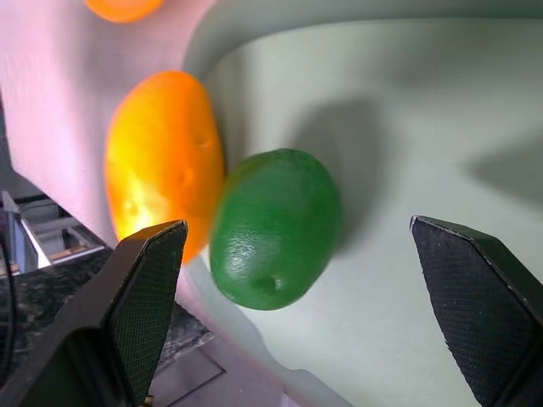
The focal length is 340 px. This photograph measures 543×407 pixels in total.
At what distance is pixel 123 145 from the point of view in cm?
15.9

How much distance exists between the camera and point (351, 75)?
13.4 centimetres

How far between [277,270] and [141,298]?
0.178ft

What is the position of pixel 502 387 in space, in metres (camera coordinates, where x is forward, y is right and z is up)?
(0.064, 0.045, -0.035)

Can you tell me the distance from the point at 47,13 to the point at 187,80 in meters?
0.276

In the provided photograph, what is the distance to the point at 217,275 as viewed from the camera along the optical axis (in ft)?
0.398

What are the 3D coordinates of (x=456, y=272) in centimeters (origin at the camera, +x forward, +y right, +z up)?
(7.9, 4.5, -1.6)

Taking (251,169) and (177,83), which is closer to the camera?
(251,169)

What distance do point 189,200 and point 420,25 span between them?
12.1cm

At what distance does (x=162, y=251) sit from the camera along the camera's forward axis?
0.082 metres

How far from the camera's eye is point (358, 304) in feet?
0.505

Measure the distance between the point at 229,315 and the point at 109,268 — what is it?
16.4 centimetres

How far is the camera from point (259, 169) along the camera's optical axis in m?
0.116

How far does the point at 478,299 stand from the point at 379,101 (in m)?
0.084

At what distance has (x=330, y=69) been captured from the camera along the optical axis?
139 millimetres

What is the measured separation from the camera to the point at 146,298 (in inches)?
2.80

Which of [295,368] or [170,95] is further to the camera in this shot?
[295,368]

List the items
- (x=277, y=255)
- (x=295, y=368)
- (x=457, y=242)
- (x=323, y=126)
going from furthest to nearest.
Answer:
(x=295, y=368) → (x=323, y=126) → (x=277, y=255) → (x=457, y=242)

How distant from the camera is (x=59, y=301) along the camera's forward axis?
70.7cm

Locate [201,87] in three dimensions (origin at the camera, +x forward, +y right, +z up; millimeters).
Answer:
(165, -34, 58)

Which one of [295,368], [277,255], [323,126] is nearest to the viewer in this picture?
[277,255]

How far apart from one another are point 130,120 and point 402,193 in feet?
0.417

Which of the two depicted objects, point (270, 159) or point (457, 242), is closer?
point (457, 242)
